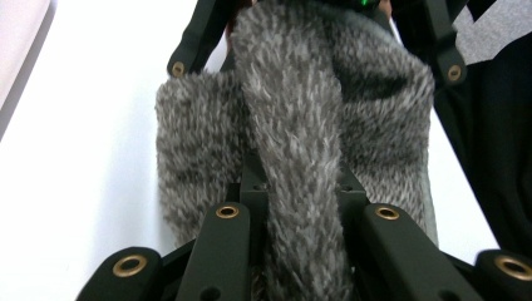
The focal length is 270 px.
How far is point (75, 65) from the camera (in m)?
0.188
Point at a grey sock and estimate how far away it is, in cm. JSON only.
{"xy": [301, 163], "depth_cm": 7.4}
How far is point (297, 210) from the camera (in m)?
0.071
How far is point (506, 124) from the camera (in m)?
0.247
